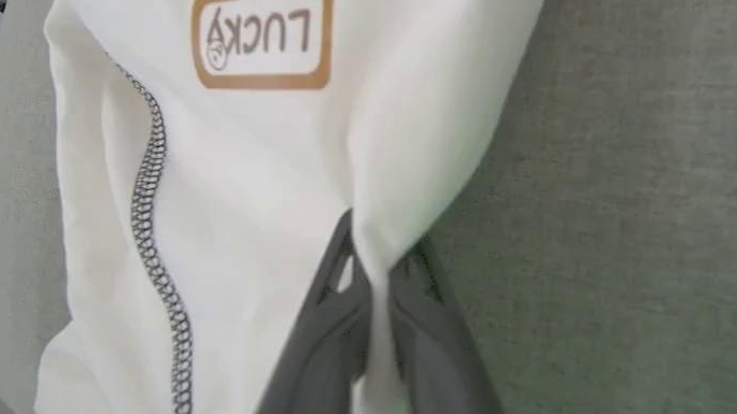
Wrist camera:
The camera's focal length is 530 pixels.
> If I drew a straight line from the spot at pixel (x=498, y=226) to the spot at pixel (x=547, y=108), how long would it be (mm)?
I get 32mm.
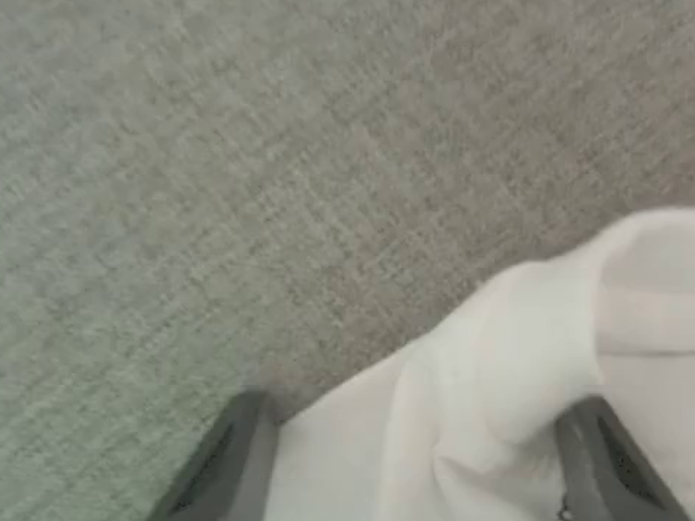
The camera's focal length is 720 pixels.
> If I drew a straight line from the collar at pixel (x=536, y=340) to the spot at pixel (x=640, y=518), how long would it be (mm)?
I get 25mm.
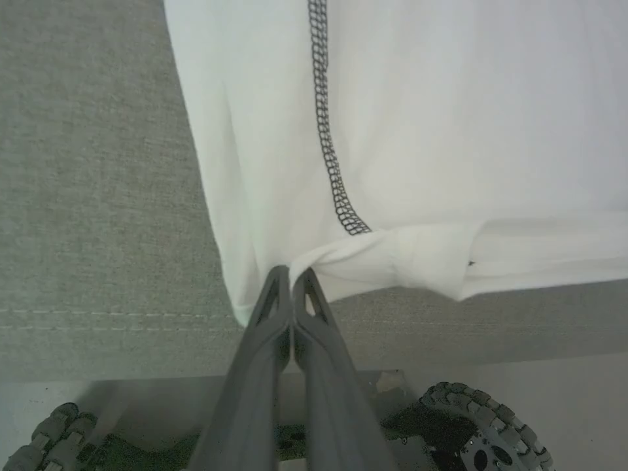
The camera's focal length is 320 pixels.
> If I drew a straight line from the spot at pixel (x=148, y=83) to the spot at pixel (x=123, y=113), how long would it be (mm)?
I get 15mm.
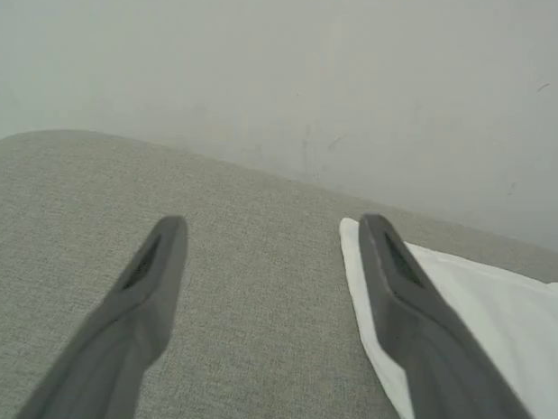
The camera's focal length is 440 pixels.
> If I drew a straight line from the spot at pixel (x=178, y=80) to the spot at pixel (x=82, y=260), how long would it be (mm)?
I get 323mm.
